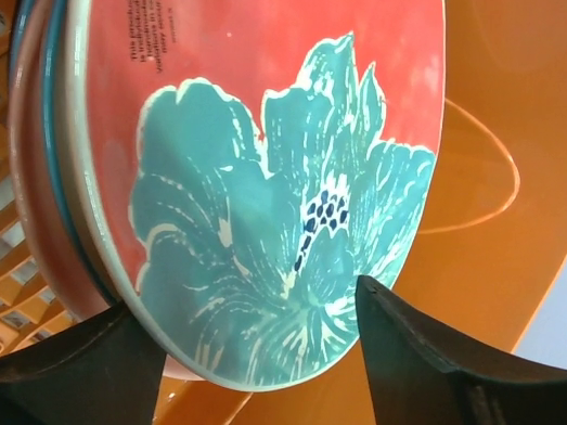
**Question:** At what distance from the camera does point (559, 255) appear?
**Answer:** 24.9 cm.

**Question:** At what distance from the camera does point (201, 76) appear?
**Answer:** 12.5 cm.

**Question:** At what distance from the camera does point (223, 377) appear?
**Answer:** 13.7 cm.

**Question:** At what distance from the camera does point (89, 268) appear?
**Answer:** 12.3 cm.

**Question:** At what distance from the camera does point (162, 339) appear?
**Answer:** 11.9 cm.

